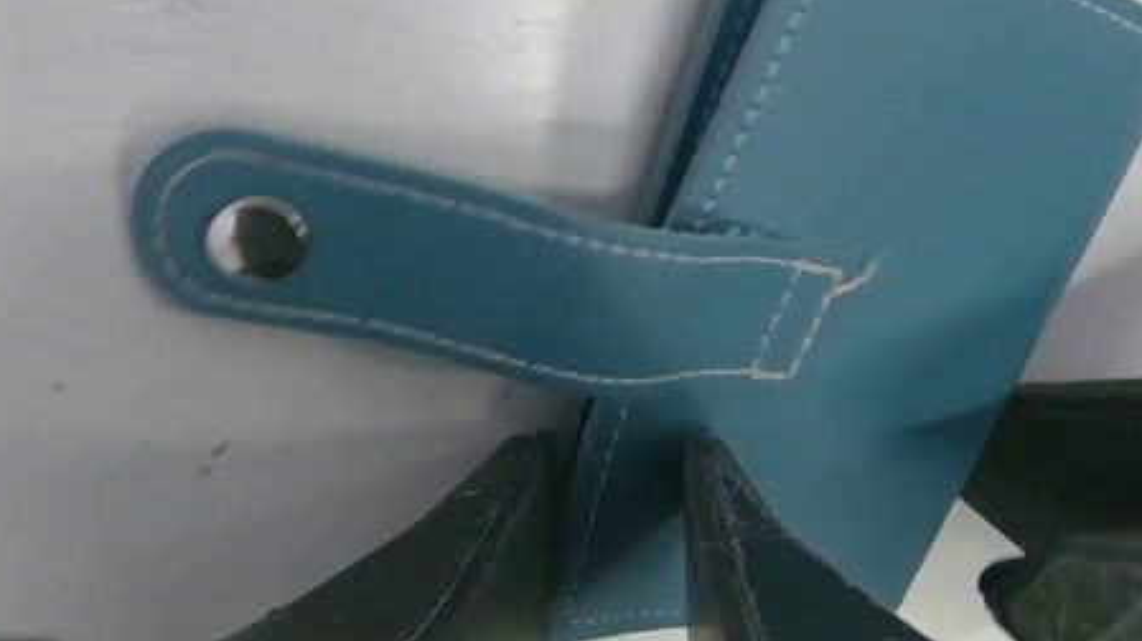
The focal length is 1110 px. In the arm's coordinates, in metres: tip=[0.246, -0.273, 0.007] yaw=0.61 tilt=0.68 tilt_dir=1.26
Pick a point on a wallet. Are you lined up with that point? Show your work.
Wallet: at (927, 82)
Going straight down, the gripper lands at: (618, 452)
Gap right in the image ≈ 0.035 m
Gap up in the image ≈ 0.050 m
Image right, in the arm's axes = (cos(yaw), sin(yaw)) = (cos(0.61), sin(0.61)) = (0.820, 0.573)
Image up, in the arm's axes = (-sin(yaw), cos(yaw)) = (-0.573, 0.820)
Move = gap right × image right + gap up × image up = 0.035 × (0.820, 0.573) + 0.050 × (-0.573, 0.820) = (0.000, 0.061) m
Goal = tip + move = (0.246, -0.273) + (0.000, 0.061) = (0.246, -0.212) m
Length of the move = √(0.000² + 0.061²) = 0.061 m
Lined up (within 0.02 m)? 0.061 ≥ 0.02, so no
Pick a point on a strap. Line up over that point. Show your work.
Strap: at (560, 298)
Going straight down, the gripper lands at: (618, 452)
Gap right in the image ≈ -0.012 m
Gap up in the image ≈ 0.030 m
Image right, in the arm's axes = (cos(yaw), sin(yaw)) = (cos(0.61), sin(0.61)) = (0.820, 0.573)
Image up, in the arm's axes = (-sin(yaw), cos(yaw)) = (-0.573, 0.820)
Move = gap right × image right + gap up × image up = -0.012 × (0.820, 0.573) + 0.030 × (-0.573, 0.820) = (-0.027, 0.018) m
Goal = tip + move = (0.246, -0.273) + (-0.027, 0.018) = (0.219, -0.255) m
Length of the move = √((-0.027)² + 0.018²) = 0.032 m
Already lined up (within 0.02 m)? 0.032 ≥ 0.02, so no
